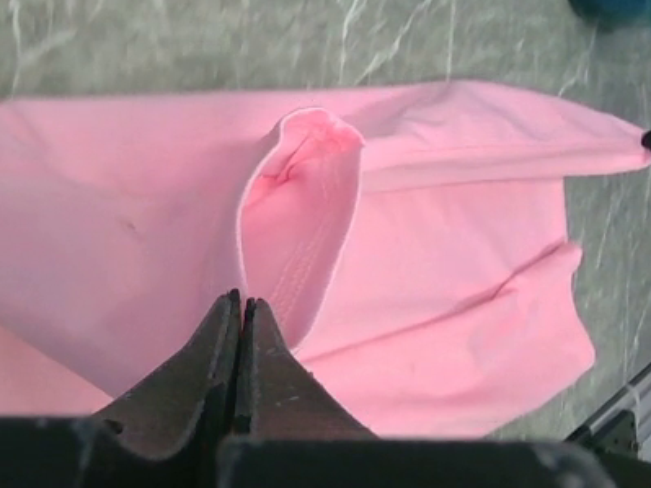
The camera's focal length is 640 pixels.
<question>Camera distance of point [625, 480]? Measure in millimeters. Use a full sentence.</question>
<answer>The depth of point [625, 480] is 584 millimeters.</answer>
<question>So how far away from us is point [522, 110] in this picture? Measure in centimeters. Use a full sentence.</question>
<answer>Point [522, 110] sits 48.1 centimeters from the camera.</answer>
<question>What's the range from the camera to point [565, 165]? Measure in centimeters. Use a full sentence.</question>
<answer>From where the picture was taken, point [565, 165] is about 50.5 centimeters away.</answer>
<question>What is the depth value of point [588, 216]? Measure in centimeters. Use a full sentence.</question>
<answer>Point [588, 216] sits 63.1 centimeters from the camera.</answer>
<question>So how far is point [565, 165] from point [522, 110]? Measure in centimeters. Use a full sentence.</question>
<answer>Measured point to point, point [565, 165] and point [522, 110] are 5.9 centimeters apart.</answer>
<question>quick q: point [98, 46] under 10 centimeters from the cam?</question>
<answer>no</answer>
